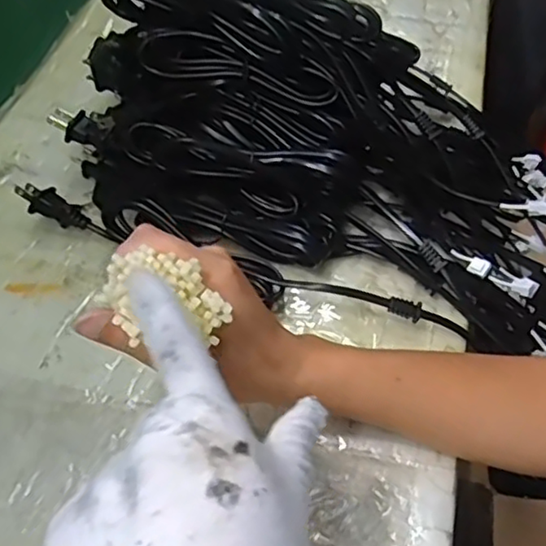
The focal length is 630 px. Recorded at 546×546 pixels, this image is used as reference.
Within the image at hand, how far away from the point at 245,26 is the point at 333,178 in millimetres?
120

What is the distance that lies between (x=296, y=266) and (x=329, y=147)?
9.2 centimetres

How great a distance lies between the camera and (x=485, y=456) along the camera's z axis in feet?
1.21

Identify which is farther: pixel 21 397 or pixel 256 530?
pixel 21 397

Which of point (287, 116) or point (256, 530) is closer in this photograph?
point (256, 530)

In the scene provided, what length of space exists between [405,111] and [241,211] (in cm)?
14.9

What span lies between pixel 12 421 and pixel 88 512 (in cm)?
20.9

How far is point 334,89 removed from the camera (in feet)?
1.49

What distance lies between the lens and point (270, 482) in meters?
0.23

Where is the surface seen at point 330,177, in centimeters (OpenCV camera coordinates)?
(4.2, -6.8, 45.2)

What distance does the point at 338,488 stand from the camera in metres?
0.38

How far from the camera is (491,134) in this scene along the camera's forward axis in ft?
1.85

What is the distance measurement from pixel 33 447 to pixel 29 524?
46 millimetres

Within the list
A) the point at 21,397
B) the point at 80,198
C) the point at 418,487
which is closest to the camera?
the point at 418,487

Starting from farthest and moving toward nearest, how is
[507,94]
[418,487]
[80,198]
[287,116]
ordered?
1. [507,94]
2. [80,198]
3. [287,116]
4. [418,487]

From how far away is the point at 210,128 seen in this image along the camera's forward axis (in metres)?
0.50

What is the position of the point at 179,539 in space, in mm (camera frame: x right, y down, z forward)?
(-29, 84, 204)

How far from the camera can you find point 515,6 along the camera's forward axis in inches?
42.43

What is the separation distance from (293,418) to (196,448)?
6.3 centimetres

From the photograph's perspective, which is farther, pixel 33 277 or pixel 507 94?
pixel 507 94

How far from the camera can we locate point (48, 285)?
0.47 meters

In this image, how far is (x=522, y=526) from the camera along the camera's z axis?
2.038ft

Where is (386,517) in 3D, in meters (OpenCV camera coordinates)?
(0.067, 0.144, 0.366)
